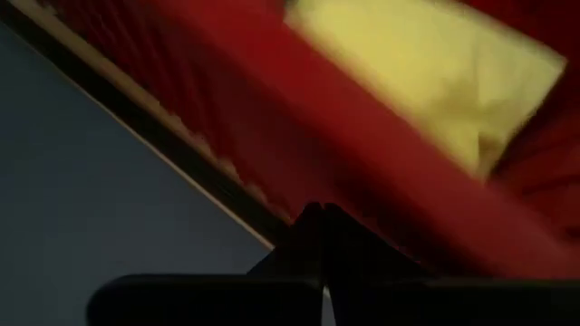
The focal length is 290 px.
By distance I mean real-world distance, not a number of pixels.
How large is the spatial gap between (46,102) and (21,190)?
3.80 inches

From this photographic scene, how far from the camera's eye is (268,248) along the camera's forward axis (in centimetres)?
29.7

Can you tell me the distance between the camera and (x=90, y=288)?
10.19 inches

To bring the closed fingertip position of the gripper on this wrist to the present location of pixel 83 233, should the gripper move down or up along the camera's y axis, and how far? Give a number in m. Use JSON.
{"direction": "down", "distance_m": 0.046}

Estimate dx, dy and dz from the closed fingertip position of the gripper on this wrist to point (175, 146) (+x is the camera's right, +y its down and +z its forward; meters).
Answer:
(-0.136, -0.038, 0.207)

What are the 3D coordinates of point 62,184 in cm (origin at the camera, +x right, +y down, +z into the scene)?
(-22.4, 1.9, 28.4)

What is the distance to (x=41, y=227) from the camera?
0.881 feet

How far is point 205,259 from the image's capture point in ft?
0.938

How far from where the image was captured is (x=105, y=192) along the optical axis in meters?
0.290

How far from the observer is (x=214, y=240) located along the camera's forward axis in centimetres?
29.4

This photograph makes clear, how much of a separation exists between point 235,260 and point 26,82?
0.966 ft

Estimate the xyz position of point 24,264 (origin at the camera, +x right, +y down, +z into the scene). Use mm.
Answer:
(-236, 89, 257)

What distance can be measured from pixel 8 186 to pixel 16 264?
75mm

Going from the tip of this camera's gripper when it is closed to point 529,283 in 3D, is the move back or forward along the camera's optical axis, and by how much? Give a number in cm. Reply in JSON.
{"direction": "back", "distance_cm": 7.4}

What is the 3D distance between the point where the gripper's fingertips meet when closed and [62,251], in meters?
0.277

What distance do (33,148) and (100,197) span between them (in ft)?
0.282

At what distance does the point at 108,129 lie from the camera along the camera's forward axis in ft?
1.019

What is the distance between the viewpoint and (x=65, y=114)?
30.9cm

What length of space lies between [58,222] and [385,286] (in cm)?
32.5

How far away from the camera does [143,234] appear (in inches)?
11.17

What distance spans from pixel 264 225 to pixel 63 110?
0.804ft

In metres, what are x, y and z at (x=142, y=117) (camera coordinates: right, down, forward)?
(-0.163, -0.052, 0.320)
